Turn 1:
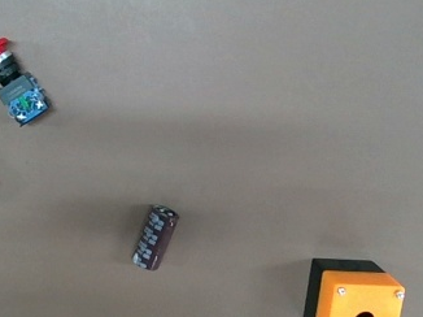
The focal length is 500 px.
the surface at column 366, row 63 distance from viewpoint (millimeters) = 526
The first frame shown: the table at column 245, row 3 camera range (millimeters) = 491
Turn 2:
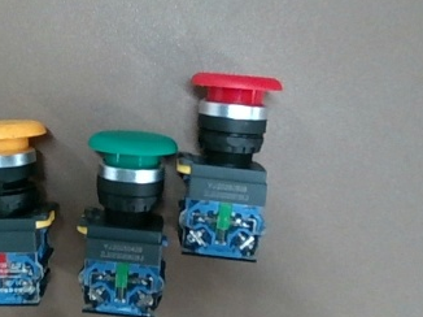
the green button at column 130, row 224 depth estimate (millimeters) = 213
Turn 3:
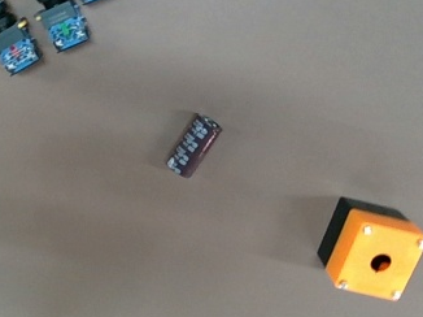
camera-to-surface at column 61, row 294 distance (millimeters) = 580
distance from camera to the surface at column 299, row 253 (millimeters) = 595
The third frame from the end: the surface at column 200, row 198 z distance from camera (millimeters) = 529
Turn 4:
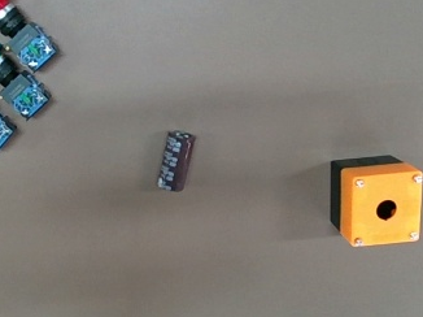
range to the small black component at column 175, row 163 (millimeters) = 536
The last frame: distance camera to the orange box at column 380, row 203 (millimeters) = 552
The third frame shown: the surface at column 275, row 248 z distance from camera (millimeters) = 589
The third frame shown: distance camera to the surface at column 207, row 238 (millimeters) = 574
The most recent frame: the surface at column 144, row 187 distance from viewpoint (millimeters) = 566
